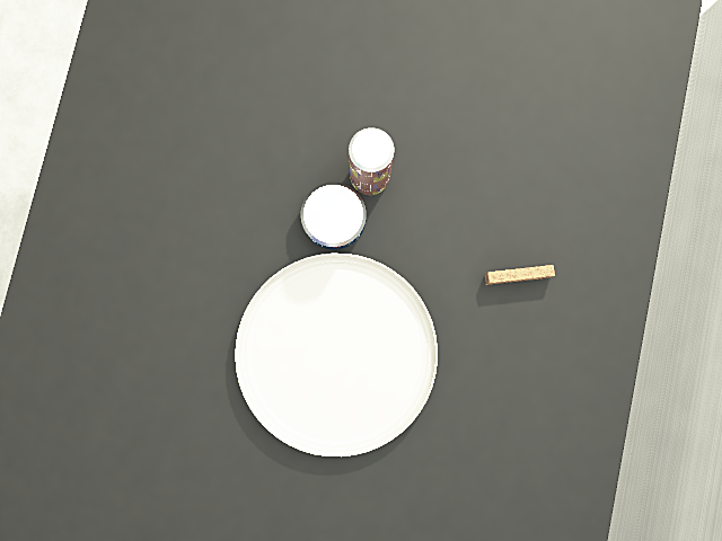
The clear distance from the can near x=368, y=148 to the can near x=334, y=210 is 0.6 centimetres.
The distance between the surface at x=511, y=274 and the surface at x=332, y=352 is 25.4 centimetres.
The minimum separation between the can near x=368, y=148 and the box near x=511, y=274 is 17.5 centimetres.
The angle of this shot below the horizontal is 84 degrees.
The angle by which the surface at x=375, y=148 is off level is 0 degrees.
